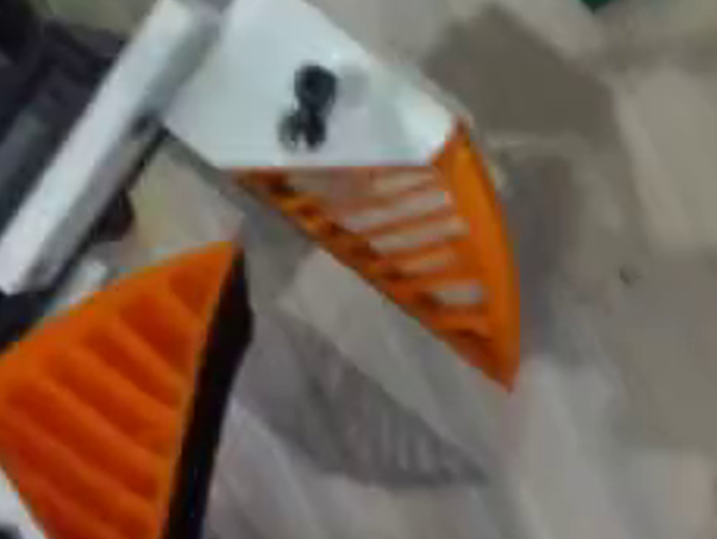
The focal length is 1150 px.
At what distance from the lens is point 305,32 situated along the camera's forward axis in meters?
0.241

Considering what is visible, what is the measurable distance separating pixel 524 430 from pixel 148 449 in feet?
1.007

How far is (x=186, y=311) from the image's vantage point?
0.528 ft

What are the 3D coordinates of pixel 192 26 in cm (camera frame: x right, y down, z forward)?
(-3.3, -4.9, 23.3)

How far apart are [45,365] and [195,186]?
0.311 metres

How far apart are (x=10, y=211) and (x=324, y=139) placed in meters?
0.067

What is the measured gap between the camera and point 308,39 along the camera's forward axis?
0.241 metres

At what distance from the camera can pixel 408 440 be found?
0.447 meters

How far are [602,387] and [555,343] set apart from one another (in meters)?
0.024

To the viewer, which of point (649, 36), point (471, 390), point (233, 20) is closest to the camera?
point (233, 20)

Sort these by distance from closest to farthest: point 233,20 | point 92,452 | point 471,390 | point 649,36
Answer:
point 92,452
point 233,20
point 649,36
point 471,390

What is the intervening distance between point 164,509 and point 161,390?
0.020 meters

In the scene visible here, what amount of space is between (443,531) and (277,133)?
24.9 centimetres

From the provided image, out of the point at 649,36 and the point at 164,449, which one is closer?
the point at 164,449

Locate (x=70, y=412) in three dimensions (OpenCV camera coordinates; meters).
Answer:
(-0.034, 0.017, 0.141)

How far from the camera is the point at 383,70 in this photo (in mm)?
238

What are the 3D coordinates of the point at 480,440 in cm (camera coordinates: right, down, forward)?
(4.7, 6.5, 43.6)

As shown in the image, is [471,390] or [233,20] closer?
[233,20]

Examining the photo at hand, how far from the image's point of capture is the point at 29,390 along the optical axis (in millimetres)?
145

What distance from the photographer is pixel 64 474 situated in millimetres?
132

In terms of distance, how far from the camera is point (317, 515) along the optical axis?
1.536ft

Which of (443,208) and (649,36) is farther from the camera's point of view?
(649,36)

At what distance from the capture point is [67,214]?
24.6 cm
